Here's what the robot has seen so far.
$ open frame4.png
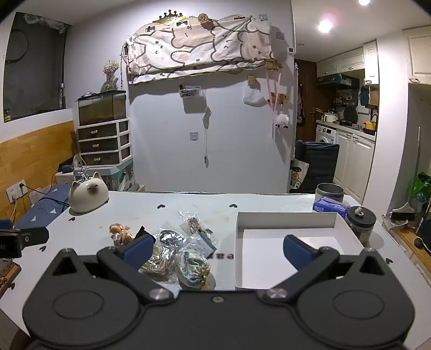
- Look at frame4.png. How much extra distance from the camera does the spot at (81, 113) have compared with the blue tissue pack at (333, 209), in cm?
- 49.9 centimetres more distance.
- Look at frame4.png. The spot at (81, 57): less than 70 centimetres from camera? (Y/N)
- N
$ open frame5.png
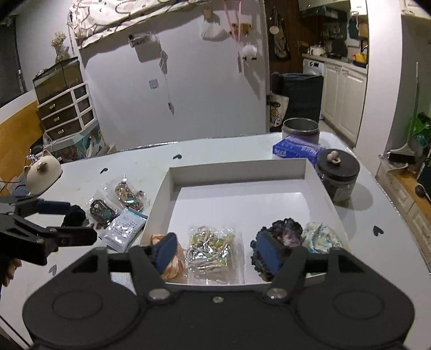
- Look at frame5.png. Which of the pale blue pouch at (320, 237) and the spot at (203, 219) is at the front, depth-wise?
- Closer: the pale blue pouch at (320, 237)
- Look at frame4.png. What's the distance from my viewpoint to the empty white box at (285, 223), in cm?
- I'd say 56.2 centimetres.
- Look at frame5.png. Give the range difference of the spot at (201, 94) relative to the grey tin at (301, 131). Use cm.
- 61.5 centimetres farther.
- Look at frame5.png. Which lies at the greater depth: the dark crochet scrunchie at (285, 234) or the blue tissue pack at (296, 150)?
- The blue tissue pack is farther.
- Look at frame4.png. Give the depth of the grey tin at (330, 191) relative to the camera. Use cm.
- I'd estimate 68.8 centimetres.
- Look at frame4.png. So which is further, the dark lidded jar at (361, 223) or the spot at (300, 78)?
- The spot at (300, 78) sits farther back.
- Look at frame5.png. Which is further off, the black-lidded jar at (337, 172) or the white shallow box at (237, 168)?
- My answer is the white shallow box.
